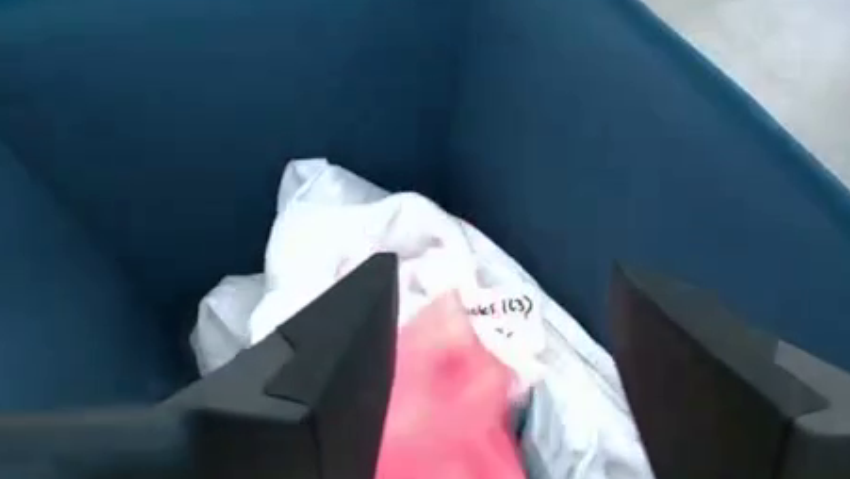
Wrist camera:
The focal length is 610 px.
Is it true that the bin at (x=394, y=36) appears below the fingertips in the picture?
No.
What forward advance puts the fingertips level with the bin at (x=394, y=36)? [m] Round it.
0.23 metres along the approach axis.
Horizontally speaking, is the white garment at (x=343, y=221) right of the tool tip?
no
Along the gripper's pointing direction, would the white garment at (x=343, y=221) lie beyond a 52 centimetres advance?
no
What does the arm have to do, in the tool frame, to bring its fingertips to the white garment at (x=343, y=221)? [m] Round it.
Go 0.07 metres to the left, 0.09 metres down and 0.22 metres forward.
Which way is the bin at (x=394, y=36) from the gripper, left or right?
From what I can see, left.
